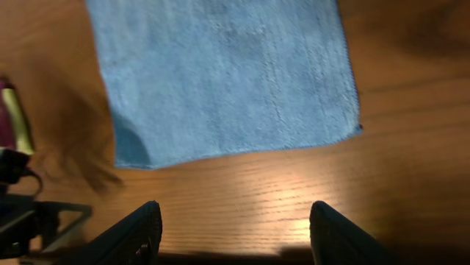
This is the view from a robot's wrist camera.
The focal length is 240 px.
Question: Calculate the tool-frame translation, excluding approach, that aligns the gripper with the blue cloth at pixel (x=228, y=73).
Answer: 0.6 centimeters to the left, 2.1 centimeters up.

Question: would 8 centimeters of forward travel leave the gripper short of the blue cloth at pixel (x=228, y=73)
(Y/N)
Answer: Y.

